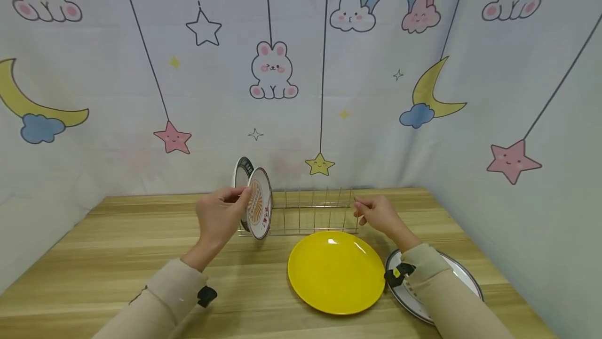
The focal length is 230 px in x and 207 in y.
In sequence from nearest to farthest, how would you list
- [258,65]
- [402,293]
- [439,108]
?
[402,293], [258,65], [439,108]

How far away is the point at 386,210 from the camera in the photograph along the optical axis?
1.549ft

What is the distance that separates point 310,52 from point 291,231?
0.474 metres

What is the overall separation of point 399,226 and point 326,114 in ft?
1.147

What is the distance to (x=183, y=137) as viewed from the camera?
24.00 inches

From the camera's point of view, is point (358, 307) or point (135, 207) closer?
point (358, 307)

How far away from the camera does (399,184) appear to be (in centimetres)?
73.7

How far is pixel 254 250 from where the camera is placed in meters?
0.529

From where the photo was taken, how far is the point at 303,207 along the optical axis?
0.651 meters

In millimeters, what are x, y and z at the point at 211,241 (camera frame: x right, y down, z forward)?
(-147, 125, 361)

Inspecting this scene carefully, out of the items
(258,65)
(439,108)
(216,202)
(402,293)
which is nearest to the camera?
(216,202)

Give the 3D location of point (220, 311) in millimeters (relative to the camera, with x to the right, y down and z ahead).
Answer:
(-153, 287, 418)

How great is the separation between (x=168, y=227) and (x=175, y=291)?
33.4 centimetres

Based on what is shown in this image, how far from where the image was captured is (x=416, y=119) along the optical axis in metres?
0.632

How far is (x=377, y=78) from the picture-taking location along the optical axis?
0.560m

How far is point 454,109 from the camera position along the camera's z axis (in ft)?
2.032

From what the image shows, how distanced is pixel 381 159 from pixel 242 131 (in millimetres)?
411

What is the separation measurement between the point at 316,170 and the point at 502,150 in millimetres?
449

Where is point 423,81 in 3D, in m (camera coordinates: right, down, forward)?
(0.297, -0.243, 0.576)

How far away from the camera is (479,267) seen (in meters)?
0.499

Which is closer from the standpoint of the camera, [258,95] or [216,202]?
[216,202]

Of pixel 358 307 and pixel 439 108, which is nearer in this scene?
pixel 358 307

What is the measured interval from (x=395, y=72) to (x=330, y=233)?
453 mm
